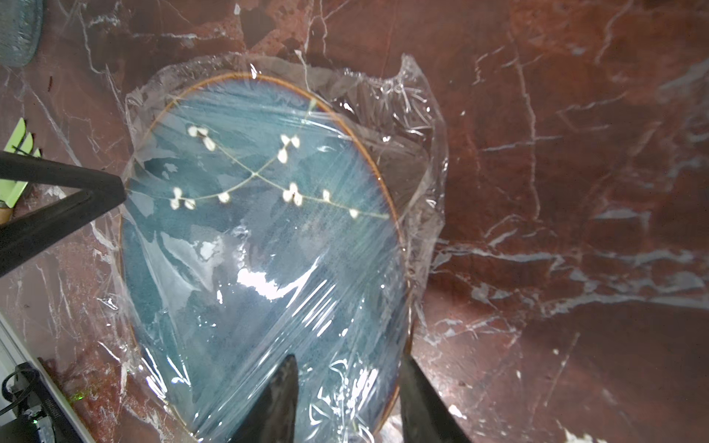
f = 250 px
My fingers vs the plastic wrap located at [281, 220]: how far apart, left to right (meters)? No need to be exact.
left: 0.04 meters
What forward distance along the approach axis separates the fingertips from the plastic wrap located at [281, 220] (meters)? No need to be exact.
0.07 meters
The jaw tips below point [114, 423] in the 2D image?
no
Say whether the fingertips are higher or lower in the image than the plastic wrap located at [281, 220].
lower
